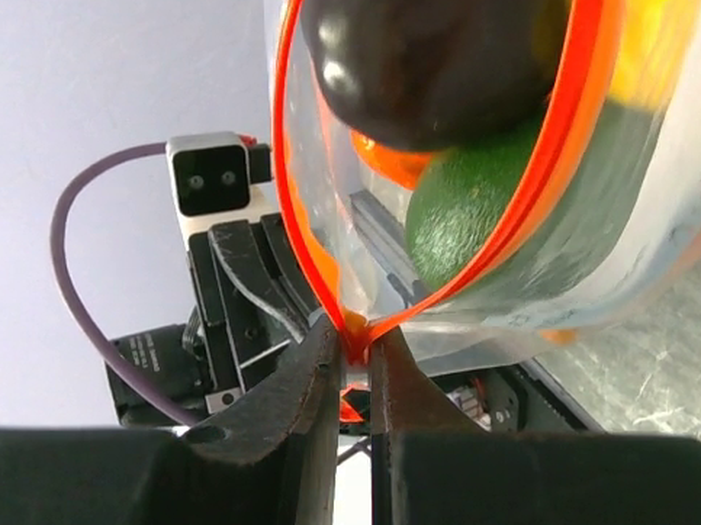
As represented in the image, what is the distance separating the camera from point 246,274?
0.283 metres

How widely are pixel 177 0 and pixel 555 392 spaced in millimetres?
523

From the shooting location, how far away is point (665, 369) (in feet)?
1.025

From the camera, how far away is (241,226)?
0.309 metres

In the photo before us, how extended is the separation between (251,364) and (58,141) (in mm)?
456

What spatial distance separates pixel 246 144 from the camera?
1.077ft

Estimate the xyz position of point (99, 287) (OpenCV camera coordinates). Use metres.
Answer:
(-0.306, 0.031, 0.710)

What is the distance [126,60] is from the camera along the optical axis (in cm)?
59.9

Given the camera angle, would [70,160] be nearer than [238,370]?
No

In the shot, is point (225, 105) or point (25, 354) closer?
point (225, 105)

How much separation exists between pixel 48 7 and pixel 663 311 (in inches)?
23.32

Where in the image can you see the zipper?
(285, 177)

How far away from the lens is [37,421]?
0.774m

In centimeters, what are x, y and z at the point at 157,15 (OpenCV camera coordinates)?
(-19.8, -25.4, 58.8)

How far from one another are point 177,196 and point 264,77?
1.237 feet

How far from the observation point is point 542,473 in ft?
0.104

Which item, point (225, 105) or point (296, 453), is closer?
point (296, 453)

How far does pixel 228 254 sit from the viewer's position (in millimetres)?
294
